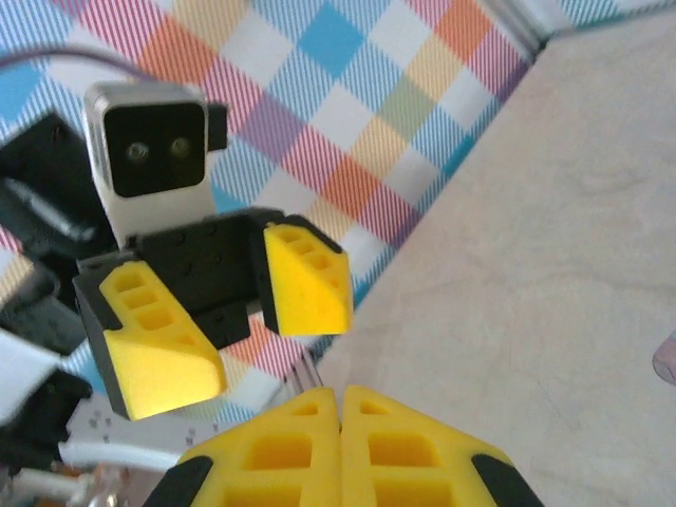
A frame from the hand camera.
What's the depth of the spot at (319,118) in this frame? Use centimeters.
71.1 cm.

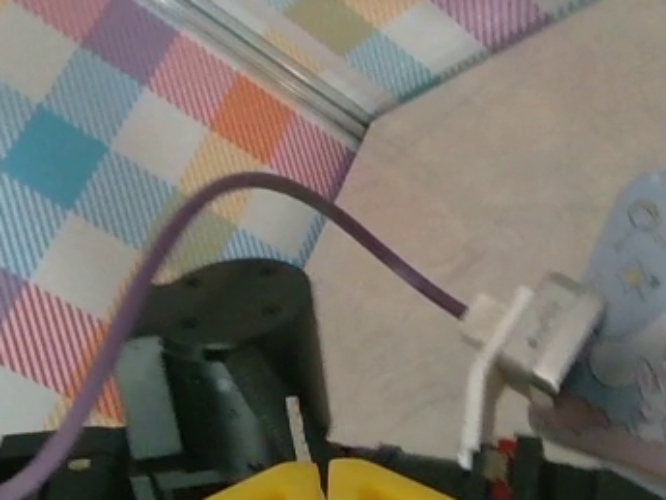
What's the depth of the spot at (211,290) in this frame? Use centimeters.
26.4 cm.

